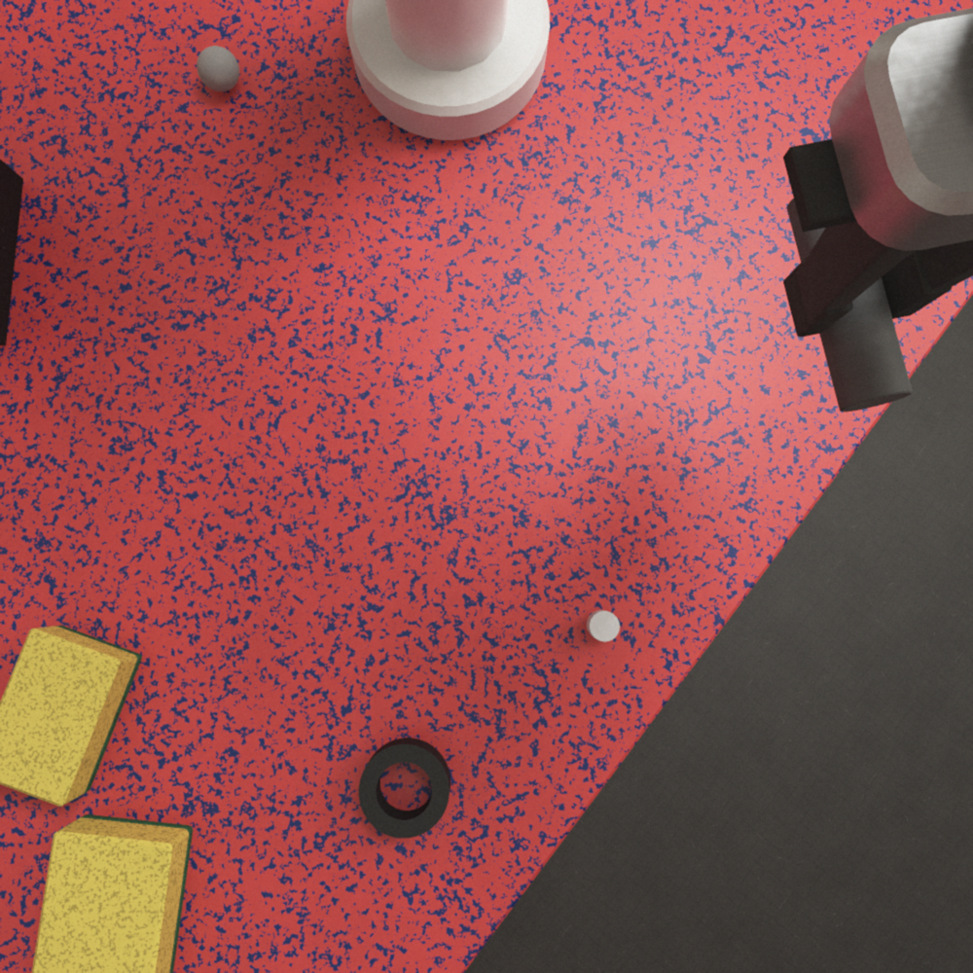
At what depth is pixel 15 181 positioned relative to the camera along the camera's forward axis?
507 millimetres

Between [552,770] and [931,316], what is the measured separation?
1.214ft

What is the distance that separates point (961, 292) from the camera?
513 millimetres

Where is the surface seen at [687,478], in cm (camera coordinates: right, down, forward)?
(12.5, -0.5, 49.9)

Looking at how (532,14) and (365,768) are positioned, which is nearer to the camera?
(365,768)

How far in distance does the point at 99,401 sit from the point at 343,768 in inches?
10.70

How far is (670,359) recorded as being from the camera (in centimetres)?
50.7

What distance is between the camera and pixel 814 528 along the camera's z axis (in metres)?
1.19

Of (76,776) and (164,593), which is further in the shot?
(164,593)

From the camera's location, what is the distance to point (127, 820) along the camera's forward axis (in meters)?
0.47

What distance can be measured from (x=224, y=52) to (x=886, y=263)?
43.6 cm

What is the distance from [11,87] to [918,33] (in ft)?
1.82

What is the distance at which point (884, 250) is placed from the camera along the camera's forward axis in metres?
0.23

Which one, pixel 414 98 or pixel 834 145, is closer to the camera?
pixel 834 145

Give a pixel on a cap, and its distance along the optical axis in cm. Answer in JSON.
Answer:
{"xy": [602, 626], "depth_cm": 47.5}

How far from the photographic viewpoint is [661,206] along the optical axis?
51.8 centimetres

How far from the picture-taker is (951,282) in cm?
28.7

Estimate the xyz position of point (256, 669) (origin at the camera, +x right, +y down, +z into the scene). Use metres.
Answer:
(-0.139, 0.111, 0.485)
